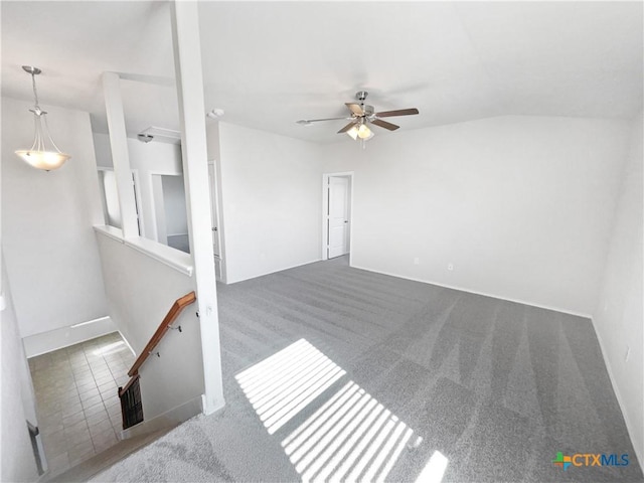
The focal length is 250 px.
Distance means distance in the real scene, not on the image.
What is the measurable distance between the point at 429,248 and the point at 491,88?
2.53 m

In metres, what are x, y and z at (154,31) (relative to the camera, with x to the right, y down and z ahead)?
(-1.25, -1.56, 1.89)

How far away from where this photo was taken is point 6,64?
231cm

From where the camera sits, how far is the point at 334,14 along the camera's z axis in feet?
5.52

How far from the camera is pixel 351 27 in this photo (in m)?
1.81

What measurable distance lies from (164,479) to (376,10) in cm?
304

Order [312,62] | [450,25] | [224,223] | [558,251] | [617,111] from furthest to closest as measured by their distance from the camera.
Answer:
[224,223] > [558,251] > [617,111] > [312,62] > [450,25]

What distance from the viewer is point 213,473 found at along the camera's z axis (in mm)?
1434

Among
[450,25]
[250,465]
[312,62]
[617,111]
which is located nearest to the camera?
[250,465]

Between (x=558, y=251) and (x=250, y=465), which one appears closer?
(x=250, y=465)

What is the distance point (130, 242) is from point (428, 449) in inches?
125

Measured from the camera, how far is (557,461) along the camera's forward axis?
1.53 m

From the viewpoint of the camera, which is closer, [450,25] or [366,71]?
[450,25]

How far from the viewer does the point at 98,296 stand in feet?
13.4

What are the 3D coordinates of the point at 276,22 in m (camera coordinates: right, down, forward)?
(-0.32, -1.52, 1.76)

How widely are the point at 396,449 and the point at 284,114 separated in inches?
154

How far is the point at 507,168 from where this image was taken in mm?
3639

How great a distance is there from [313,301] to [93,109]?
416 centimetres

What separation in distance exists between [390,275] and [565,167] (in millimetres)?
2983

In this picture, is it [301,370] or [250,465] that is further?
[301,370]

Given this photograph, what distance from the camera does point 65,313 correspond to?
385 cm

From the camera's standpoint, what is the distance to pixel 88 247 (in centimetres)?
392

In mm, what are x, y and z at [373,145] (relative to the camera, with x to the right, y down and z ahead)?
(1009, -1870, 4953)
